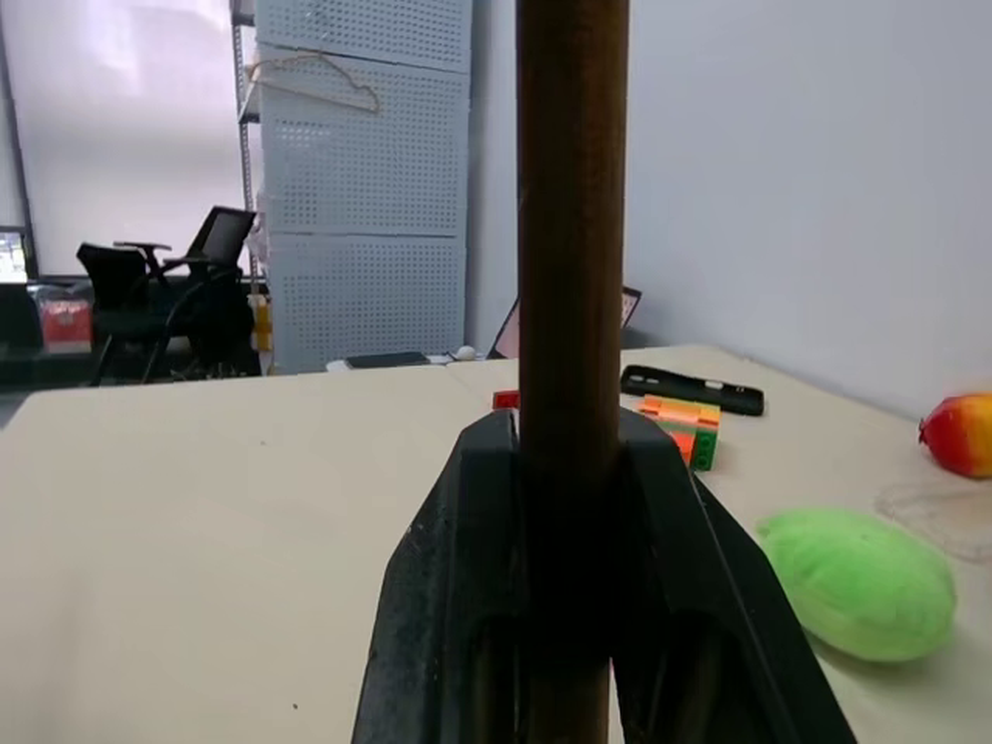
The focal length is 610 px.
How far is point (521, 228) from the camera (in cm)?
6.9
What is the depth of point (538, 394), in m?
0.072
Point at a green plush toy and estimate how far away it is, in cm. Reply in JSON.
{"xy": [865, 585], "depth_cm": 27.1}
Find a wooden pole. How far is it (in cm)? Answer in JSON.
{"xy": [569, 39], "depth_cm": 6.3}
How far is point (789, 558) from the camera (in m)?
0.296
